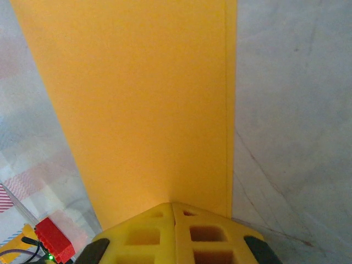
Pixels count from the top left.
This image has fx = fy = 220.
Q1. Aligning with the red block at (54, 239). Lateral correction? Vertical correction? Measure in m. Round it.
A1. Left by 0.17 metres, then down by 0.19 metres.

Q2. Approach-axis distance from fingertips to the red block at (54, 239), please. Measure in m. Round it.
A2. 0.13 metres.

